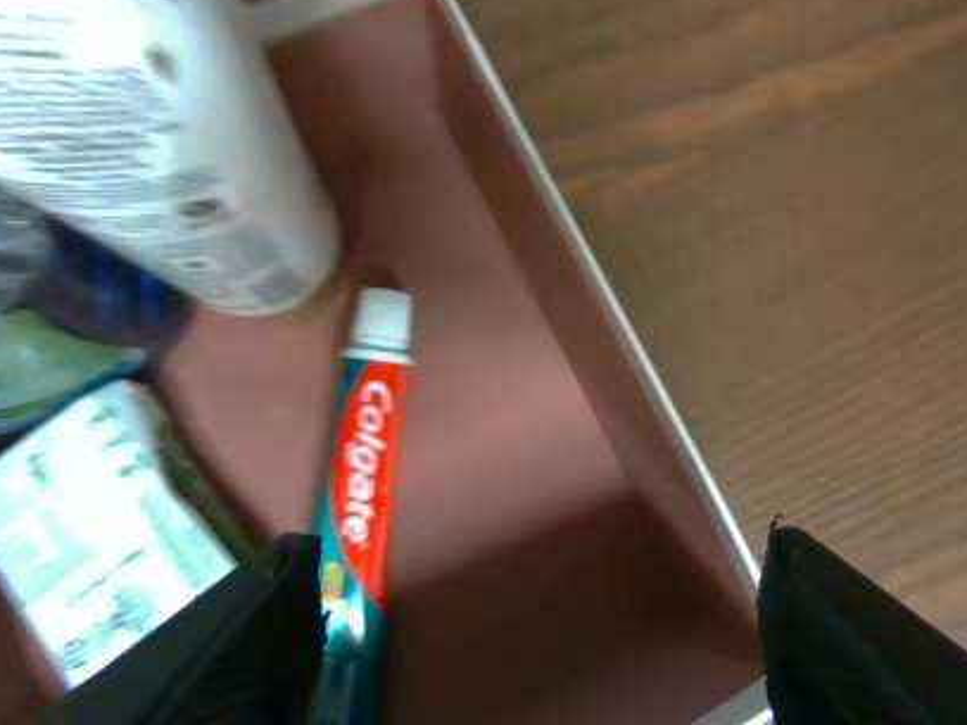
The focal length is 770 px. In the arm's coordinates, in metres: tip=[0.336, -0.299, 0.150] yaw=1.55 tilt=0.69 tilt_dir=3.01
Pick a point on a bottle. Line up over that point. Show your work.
Bottle: pixel (5, 1)
Going straight down, the gripper lands at: (480, 516)
Error right in the image: about -0.065 m
Error up in the image: about 0.069 m
Image right, in the arm's axes = (cos(yaw), sin(yaw)) = (cos(1.55), sin(1.55)) = (0.021, 1.000)
Image up, in the arm's axes = (-sin(yaw), cos(yaw)) = (-1.000, 0.021)
Move = error right * image right + error up * image up = -0.065 * (0.021, 1.000) + 0.069 * (-1.000, 0.021) = (-0.070, -0.064) m
New position = tip + move = (0.336, -0.299) + (-0.070, -0.064) = (0.266, -0.363) m
Length of the move = sqrt((-0.070)^2 + (-0.064)^2) = 0.095 m
Lined up already (within 0.02 m)? 0.095 >= 0.02, so no
